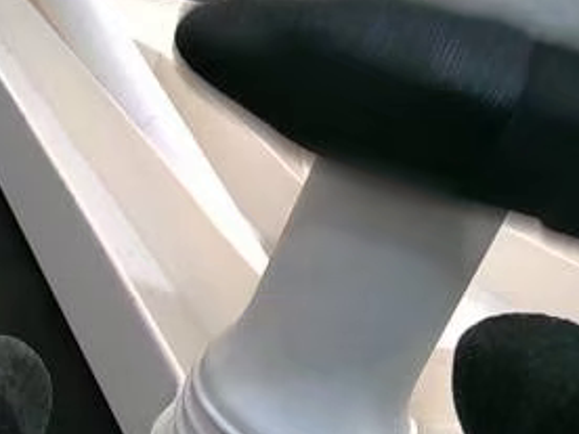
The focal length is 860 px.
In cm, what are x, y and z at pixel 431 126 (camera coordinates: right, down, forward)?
(2.1, -1.3, 13.2)

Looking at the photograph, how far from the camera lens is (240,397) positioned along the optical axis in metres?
0.177

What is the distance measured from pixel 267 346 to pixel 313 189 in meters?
0.034

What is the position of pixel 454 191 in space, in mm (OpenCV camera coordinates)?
(25, -4, 138)

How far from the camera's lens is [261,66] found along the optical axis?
133mm

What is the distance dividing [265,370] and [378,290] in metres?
0.031

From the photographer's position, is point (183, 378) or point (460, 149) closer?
point (460, 149)

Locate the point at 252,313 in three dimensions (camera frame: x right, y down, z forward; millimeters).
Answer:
(-8, 21, 181)

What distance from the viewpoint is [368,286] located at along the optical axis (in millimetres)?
163

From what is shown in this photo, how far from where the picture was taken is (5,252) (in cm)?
30.1

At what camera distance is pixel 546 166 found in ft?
0.437

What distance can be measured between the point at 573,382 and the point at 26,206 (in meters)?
0.258

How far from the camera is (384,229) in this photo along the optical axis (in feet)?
0.516

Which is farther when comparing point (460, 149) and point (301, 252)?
point (301, 252)

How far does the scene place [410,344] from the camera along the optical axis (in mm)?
171

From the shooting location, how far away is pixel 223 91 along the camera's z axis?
139 millimetres

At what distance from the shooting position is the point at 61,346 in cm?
26.4

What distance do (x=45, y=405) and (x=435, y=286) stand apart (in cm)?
8.6

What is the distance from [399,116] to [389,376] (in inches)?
2.48
